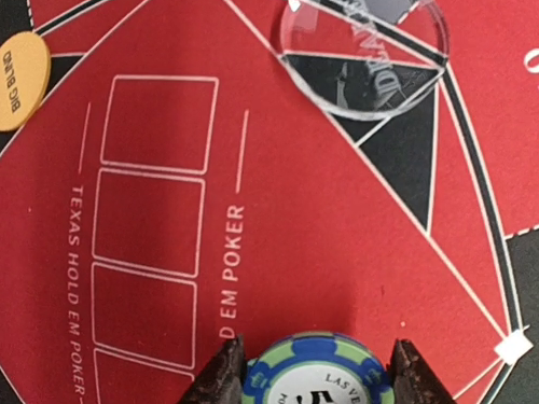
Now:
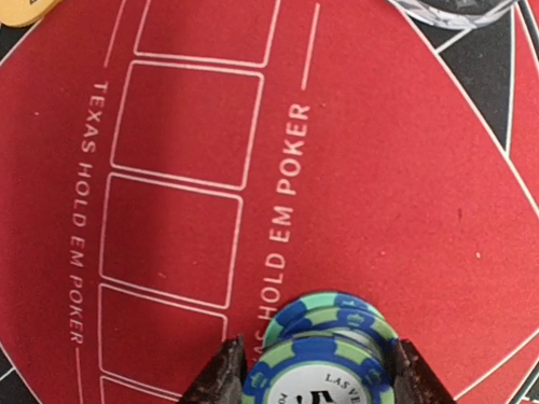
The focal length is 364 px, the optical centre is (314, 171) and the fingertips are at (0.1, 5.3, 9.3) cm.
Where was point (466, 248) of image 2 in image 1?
[390, 319]
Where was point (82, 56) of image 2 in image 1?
[60, 162]
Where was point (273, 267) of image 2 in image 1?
[225, 338]
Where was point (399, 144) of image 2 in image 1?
[323, 235]
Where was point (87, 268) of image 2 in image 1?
[83, 336]
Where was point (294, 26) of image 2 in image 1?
[227, 133]
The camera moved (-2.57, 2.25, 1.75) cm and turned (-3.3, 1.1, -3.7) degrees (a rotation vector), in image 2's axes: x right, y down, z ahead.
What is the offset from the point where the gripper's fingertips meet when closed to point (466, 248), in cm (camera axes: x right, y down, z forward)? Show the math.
In image 1: (390, 319)
Lens distortion: significant, but it mostly cancels in the depth
Corrected for the turn = (390, 319) rotated by (3.3, -1.1, 3.7) degrees = (372, 299)
Shift in x = 372 - 466 = -94 px
Pixels from centre = 372 - 314 = 58 px
Depth = (focal length * move right - pixels from centre * move ahead) / shift = (364 * (-2.57) - 58 * 1.75) / (-94) = (-935.48 - 101.5) / (-94) = -1036.98 / (-94) = 11.0 cm
Right of the camera: about 5.0 cm
Down from the camera: about 2.5 cm
Offset = (right, down, depth) - fingertips = (5.0, 2.5, 11.0) - (0.1, 5.3, 9.3) = (4.9, -2.8, 1.7) cm
Is that point where the fingertips would close? no
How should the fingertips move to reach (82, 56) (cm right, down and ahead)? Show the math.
In image 1: (60, 162)
Lens distortion: too large to triangulate
Depth: about 10.5 cm
Right of the camera: about -8.1 cm
Down from the camera: about -4.0 cm
Offset = (right, down, depth) - fingertips = (-8.1, -4.0, 10.5) - (0.1, 5.3, 9.3) = (-8.2, -9.3, 1.2) cm
Is that point where the fingertips would close? no
